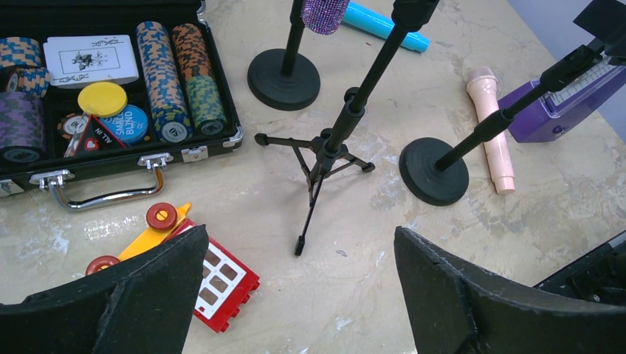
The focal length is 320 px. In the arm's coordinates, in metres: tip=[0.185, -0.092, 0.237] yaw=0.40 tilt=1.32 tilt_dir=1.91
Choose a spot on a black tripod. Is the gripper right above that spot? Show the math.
Black tripod: pixel (411, 22)
Where the gripper would land: (258, 294)
Gap right in the image: about 0.059 m
Gap up in the image: about 0.126 m
Image right, in the arm's axes = (cos(yaw), sin(yaw)) = (cos(0.40), sin(0.40)) = (0.921, 0.389)
Image up, in the arm's axes = (-sin(yaw), cos(yaw)) = (-0.389, 0.921)
Move = gap right * image right + gap up * image up = 0.059 * (0.921, 0.389) + 0.126 * (-0.389, 0.921) = (0.005, 0.139) m
Goal = tip + move = (0.185, -0.092) + (0.005, 0.139) = (0.190, 0.047) m
Length of the move = sqrt(0.005^2 + 0.139^2) = 0.139 m
Lined up (within 0.02 m)? 0.139 >= 0.02, so no
